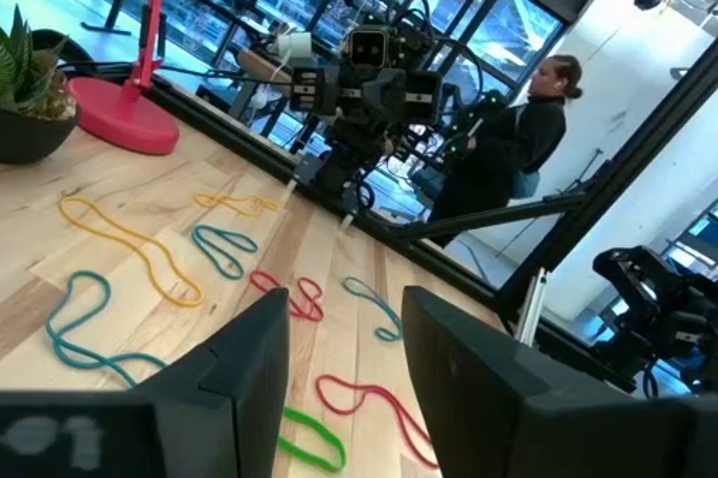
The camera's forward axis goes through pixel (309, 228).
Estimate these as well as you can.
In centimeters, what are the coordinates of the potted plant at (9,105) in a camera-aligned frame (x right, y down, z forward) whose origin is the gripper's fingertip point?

(-24.1, -11.4, 24.1)

